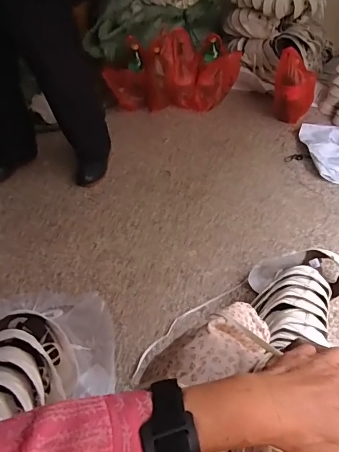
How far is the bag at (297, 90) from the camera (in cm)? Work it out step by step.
Edges: (294, 47), (282, 121)
Real span ≈ 29.1 cm
Span in pixels = √((294 - 282)² + (121 - 47)²) = 75 px
Focal length ≈ 390 px
Depth = focal length · real span / span in pixels = 390 · 29.1 / 75 = 151.3 cm
